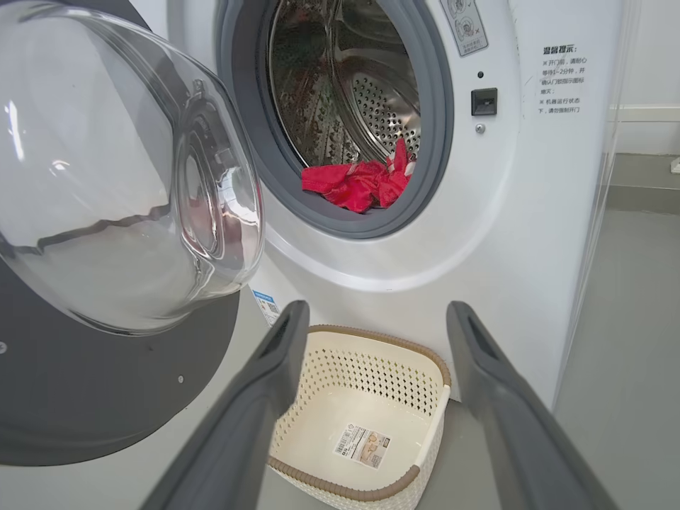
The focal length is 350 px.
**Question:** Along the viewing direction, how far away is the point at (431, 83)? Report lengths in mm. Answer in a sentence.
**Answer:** The point at (431, 83) has a depth from the camera of 302 mm.

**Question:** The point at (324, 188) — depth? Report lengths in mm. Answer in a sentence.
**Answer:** The camera depth at the point at (324, 188) is 531 mm.

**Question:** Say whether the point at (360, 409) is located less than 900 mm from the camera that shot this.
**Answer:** yes

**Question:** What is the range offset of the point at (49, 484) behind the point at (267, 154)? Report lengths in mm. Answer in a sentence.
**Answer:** Along the depth axis, the point at (49, 484) lies beyond the point at (267, 154) by 90 mm.

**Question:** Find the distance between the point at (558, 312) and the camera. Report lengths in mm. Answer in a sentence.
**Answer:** The point at (558, 312) is at a depth of 332 mm.

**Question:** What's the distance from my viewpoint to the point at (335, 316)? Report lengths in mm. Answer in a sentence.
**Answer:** The point at (335, 316) has a depth from the camera of 600 mm.

